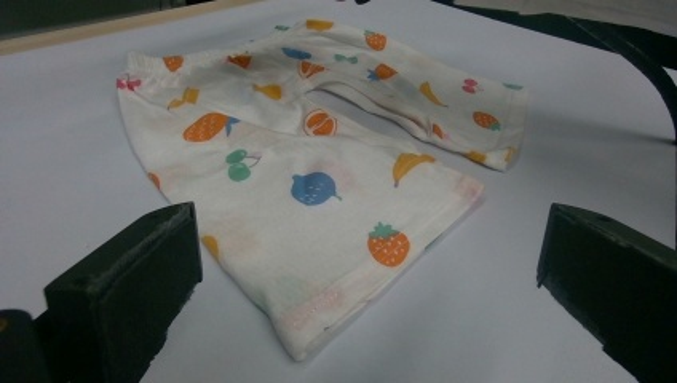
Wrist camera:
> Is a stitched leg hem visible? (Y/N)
Y
